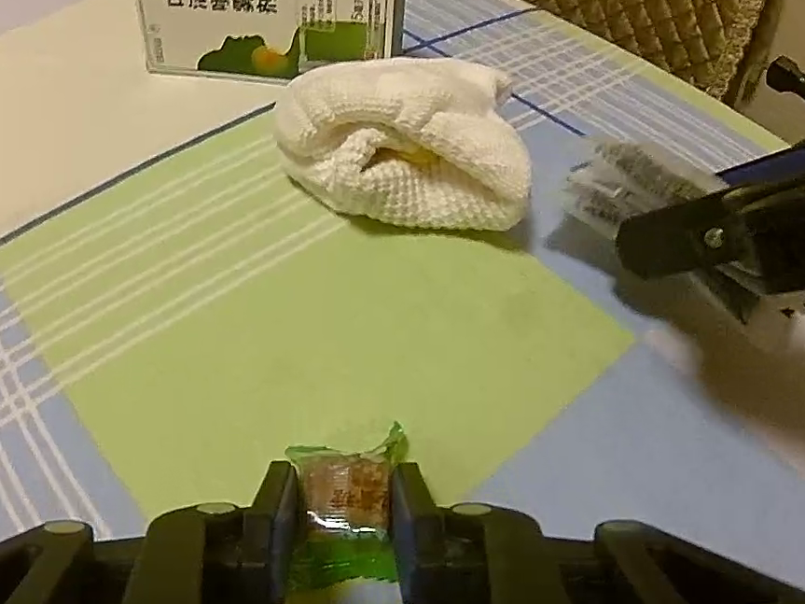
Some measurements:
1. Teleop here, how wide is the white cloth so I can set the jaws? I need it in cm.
5.6
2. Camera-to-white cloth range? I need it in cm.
21.8
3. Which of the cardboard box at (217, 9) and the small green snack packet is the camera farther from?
cardboard box
